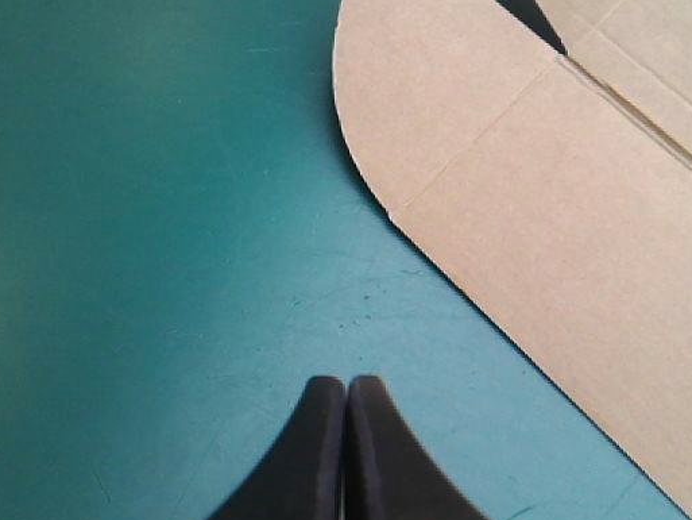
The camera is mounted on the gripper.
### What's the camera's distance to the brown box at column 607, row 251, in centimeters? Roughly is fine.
27 cm

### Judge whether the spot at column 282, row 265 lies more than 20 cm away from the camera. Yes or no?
yes

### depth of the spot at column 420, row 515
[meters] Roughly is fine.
0.08 m

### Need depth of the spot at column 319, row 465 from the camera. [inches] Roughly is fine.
3 in

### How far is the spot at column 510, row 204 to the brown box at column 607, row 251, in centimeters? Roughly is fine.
4 cm

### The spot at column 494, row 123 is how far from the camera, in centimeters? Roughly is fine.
29 cm

